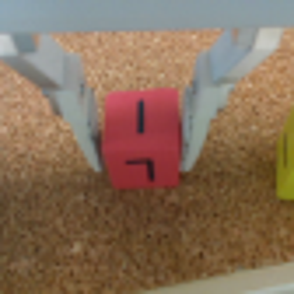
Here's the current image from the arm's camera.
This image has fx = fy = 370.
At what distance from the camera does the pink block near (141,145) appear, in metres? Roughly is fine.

0.15 metres.

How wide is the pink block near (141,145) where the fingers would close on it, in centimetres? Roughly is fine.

3 centimetres.

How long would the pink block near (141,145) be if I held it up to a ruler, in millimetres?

44 millimetres.

